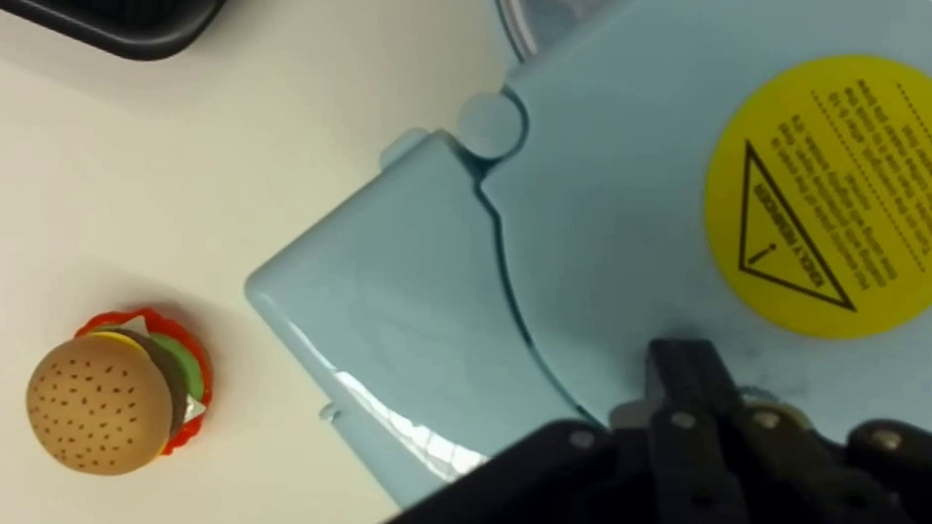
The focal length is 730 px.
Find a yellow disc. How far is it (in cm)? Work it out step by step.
Pixel: (845, 195)
Edge pixels: (845, 56), (845, 338)
Size in pixels = 338 - 56 = 282 px
True size ~ 6.5 cm
Distance from the camera = focal length * true size / size in pixels = 730 * 6.5 / 282 = 16.8 cm
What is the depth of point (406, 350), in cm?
17.2
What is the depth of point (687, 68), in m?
0.164
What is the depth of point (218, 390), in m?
0.401
